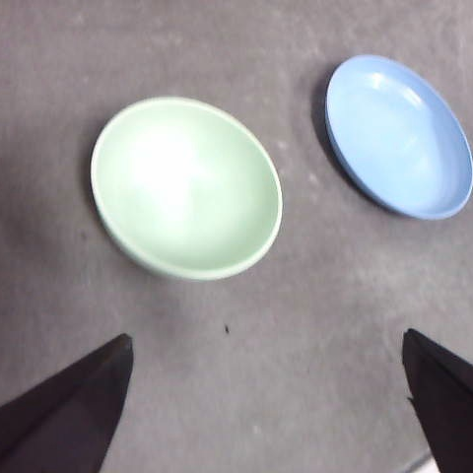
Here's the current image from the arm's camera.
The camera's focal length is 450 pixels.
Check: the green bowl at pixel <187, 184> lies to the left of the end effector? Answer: Yes
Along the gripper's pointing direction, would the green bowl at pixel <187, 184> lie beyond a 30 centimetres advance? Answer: No
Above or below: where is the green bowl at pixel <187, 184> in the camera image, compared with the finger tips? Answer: Above
